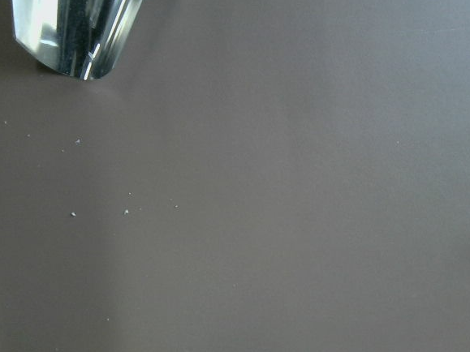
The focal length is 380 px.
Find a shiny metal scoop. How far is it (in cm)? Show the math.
Pixel: (72, 22)
Opposite edges: (15, 29), (130, 29)
Apparent size = 130 - 15 = 115 px
Physical size ≈ 7.6 cm
Depth = focal length * physical size / apparent size = 380 * 7.6 / 115 = 25.1 cm
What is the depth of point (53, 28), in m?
0.256
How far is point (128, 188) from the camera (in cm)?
29.0
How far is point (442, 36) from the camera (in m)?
0.303
